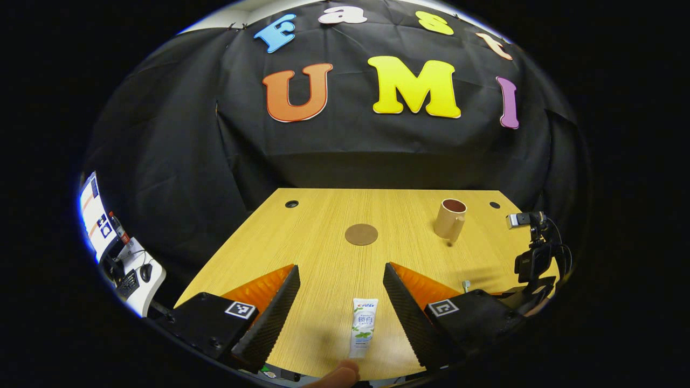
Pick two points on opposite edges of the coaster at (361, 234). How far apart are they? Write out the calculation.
Real span ≈ 8.1 cm
Edges: (344, 234), (378, 234)
Apparent span = 378 - 344 = 34 px
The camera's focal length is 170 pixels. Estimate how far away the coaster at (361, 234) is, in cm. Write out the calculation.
Distance = focal length · real span / apparent span = 170 · 8.1 / 34 = 40.5 cm
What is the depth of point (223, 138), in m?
0.587
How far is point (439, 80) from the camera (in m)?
0.411
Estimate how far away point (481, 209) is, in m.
0.437
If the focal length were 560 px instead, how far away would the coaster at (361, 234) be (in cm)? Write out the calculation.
Distance = focal length · real span / apparent span = 560 · 8.1 / 34 = 133.4 cm
